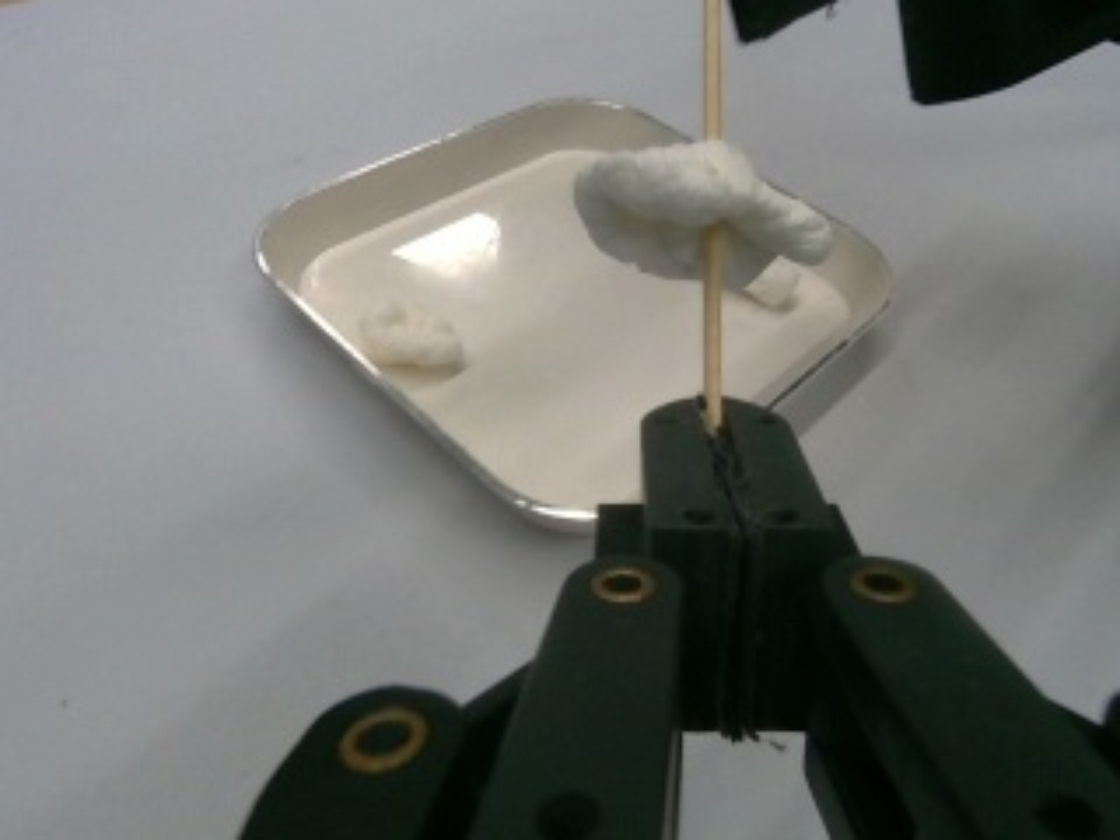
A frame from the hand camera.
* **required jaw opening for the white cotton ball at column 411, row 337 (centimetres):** 2.3
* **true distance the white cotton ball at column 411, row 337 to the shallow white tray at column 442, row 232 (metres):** 0.063
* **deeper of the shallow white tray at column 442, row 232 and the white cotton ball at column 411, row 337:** shallow white tray
